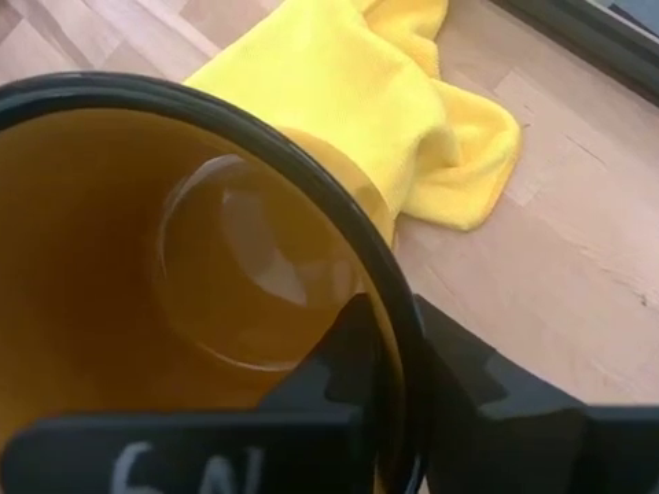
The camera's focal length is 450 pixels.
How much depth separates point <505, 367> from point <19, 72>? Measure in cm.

around 33.8 centimetres

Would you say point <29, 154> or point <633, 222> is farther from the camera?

point <633, 222>

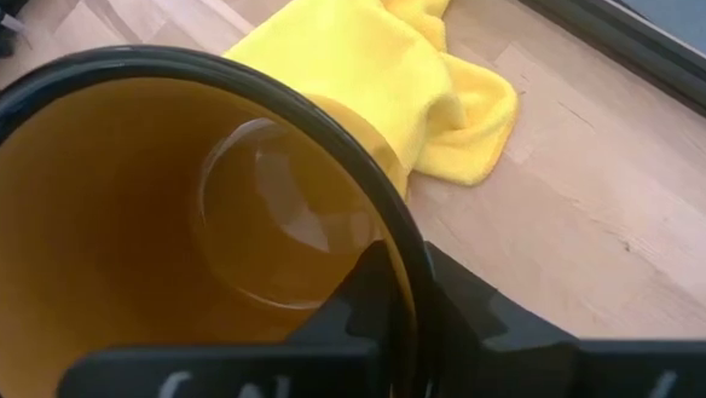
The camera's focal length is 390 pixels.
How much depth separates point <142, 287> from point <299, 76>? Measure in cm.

around 19.3 centimetres

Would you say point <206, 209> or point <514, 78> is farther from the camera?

point <514, 78>

